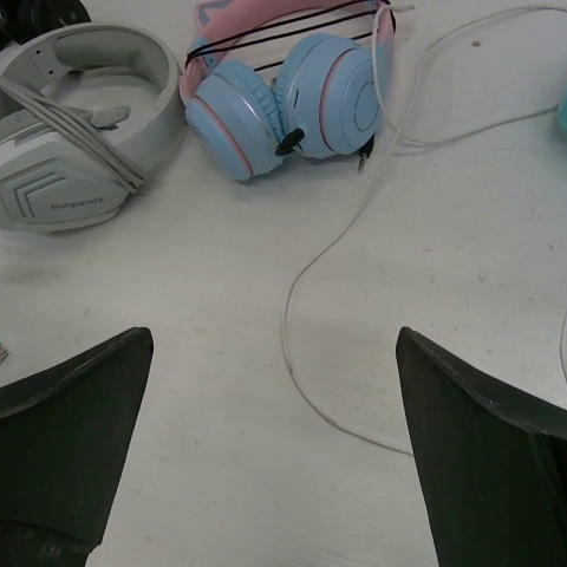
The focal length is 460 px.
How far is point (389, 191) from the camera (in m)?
0.337
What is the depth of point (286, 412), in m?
0.303
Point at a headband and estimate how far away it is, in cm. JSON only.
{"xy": [227, 23], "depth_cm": 41.0}
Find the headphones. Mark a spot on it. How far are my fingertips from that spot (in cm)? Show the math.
Where the fingertips would meet: pixel (272, 342), depth ~ 14.9 cm
Headphones: pixel (319, 112), depth ~ 29.8 cm
Forward = object depth - fingertip depth = 29.8 - 14.9 = 14.9 cm
Right of the fingertips ~ 2.4 cm
Down from the fingertips ~ -13.1 cm
Distance = sqrt(forward**2 + right**2 + down**2) = sqrt(14.9**2 + 2.4**2 + (-13.1)**2) = 20.0 cm
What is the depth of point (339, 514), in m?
0.274
